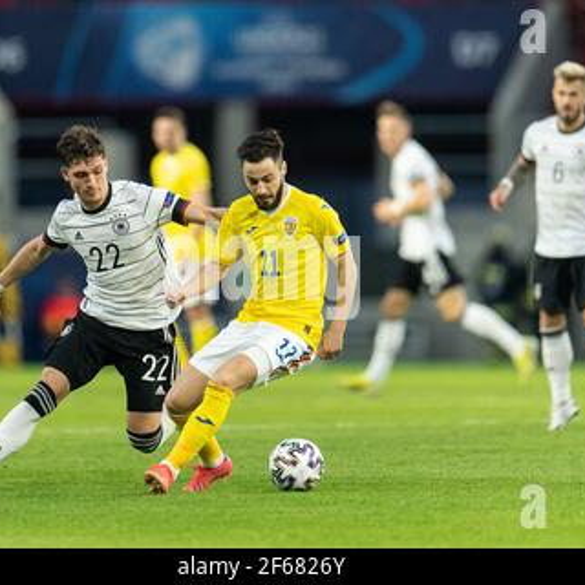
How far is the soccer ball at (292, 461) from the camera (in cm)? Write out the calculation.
Endpoints: (268, 464), (325, 464)
Actual span ≈ 29.4 cm
Apparent span = 325 - 268 = 57 px
Focal length ≈ 2120 px
Depth = focal length × actual span / apparent span = 2120 × 29.4 / 57 = 1093.5 cm
